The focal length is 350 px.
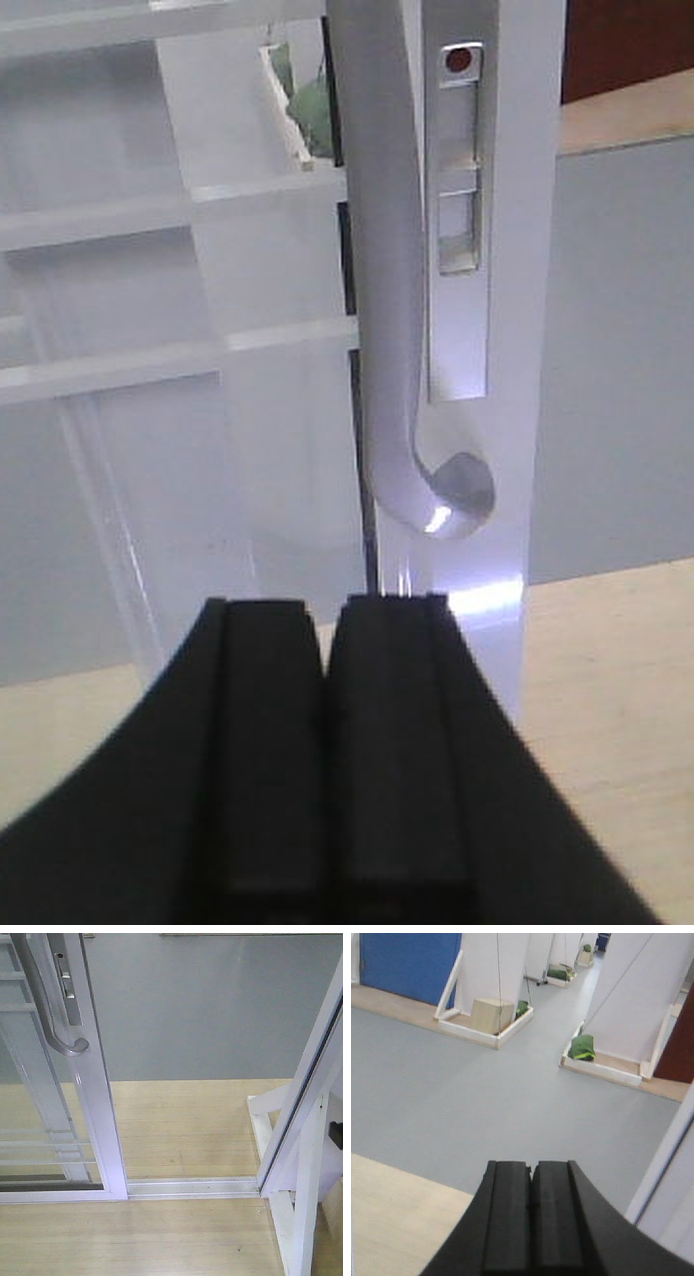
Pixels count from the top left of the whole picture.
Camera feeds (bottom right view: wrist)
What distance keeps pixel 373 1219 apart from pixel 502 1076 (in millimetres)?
1325

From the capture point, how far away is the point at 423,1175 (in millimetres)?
1453

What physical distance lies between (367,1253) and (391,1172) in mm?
359

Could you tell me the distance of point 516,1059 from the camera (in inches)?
103.83

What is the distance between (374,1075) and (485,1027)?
3.299 feet

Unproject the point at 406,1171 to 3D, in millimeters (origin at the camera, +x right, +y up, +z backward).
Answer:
(-469, -272, -1453)

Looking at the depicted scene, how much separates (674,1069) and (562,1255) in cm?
295.4

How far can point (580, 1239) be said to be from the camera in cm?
8.0

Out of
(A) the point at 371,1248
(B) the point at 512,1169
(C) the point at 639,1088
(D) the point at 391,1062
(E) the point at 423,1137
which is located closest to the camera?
(B) the point at 512,1169

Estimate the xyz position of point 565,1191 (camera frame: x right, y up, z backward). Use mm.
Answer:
(12, -24, -96)

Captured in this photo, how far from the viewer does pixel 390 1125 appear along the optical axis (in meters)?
1.694

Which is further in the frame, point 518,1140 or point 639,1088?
point 639,1088

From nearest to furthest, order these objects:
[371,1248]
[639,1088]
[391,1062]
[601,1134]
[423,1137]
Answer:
[371,1248] < [423,1137] < [601,1134] < [391,1062] < [639,1088]

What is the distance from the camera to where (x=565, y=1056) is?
267.5 centimetres

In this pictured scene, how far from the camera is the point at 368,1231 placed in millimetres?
1187

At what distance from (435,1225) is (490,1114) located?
2.582 ft

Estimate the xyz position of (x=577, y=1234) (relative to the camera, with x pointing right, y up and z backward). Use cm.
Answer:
(1.3, -3.0, -8.2)

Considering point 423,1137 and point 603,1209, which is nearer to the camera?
point 603,1209

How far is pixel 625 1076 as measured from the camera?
2.599 meters

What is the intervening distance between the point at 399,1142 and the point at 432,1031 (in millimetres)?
1430

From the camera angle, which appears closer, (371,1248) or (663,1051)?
(371,1248)

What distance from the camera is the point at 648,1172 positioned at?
525 millimetres

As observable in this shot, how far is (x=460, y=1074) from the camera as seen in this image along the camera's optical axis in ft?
7.417
